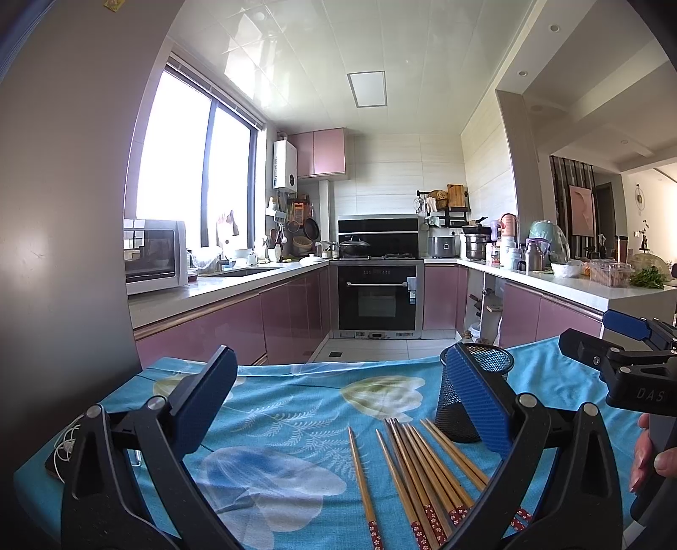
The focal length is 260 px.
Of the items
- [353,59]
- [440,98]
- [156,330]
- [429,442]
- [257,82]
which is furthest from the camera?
[440,98]

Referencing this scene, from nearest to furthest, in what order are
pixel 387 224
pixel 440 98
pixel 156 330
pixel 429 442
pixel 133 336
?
pixel 429 442 → pixel 133 336 → pixel 156 330 → pixel 440 98 → pixel 387 224

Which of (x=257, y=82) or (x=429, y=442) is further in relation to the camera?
(x=257, y=82)

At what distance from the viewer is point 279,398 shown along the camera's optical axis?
1.150 feet

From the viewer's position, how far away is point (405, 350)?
225.5 cm

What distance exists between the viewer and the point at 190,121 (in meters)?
1.396

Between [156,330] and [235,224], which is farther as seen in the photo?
[235,224]

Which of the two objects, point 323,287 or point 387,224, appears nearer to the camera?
point 323,287

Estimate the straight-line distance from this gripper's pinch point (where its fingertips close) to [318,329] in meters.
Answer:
2.168

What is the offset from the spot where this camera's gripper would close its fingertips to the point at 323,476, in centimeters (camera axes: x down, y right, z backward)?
(17.0, -1.7, -7.4)

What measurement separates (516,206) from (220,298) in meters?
1.956

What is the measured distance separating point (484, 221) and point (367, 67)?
1.601 metres

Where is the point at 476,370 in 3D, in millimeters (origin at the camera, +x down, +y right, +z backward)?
(38, 53, -88)

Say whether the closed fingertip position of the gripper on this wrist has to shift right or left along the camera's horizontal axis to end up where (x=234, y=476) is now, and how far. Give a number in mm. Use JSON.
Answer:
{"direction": "left", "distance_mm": 108}

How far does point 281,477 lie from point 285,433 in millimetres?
78

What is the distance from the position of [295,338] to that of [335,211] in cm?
182.9

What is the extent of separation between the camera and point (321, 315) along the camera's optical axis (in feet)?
7.720

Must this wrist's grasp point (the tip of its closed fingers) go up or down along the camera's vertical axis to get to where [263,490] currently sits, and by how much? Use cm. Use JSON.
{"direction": "down", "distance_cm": 17.1}

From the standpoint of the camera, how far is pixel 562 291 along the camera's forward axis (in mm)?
677

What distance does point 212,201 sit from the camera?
1812mm

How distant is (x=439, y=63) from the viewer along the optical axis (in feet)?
4.437

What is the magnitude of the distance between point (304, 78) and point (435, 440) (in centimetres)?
230.2

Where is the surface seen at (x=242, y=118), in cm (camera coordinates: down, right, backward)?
(-144.0, -91.6, -198.4)

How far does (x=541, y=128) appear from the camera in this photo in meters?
2.170

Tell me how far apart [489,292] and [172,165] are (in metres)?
2.314

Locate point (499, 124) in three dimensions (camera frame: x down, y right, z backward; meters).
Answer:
(-1.200, 1.273, -1.555)

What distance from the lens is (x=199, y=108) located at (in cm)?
145.9
